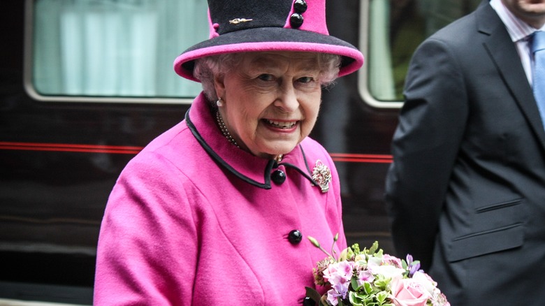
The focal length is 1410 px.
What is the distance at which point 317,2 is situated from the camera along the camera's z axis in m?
3.61

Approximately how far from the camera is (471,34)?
5133 mm

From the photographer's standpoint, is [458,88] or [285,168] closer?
[285,168]

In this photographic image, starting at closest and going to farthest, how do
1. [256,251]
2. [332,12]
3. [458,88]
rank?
[256,251] → [458,88] → [332,12]

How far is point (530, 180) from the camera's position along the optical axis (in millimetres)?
4840

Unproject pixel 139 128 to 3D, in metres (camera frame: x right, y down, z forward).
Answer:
(-0.84, -0.15, 8.91)

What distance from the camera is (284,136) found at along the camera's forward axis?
353cm

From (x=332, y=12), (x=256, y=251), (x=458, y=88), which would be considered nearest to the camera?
(x=256, y=251)

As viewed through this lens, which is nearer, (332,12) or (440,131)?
(440,131)

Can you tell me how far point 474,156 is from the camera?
4957 millimetres

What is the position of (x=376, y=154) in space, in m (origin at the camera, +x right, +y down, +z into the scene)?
(0.61, 0.01, 8.28)

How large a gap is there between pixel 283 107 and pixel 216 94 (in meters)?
0.25

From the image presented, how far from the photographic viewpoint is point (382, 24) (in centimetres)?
820

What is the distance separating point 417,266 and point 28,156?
233 inches

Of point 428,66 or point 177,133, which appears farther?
point 428,66

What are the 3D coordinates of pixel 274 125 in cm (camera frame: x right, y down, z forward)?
(0, -7, 352)

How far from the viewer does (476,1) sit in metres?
8.02

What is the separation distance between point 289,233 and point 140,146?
539 centimetres

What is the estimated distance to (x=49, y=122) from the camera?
9.12 metres

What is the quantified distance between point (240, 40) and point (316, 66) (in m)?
0.31

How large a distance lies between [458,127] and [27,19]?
190 inches

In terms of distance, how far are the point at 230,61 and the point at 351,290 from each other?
2.11 feet

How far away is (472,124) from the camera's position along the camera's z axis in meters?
4.98
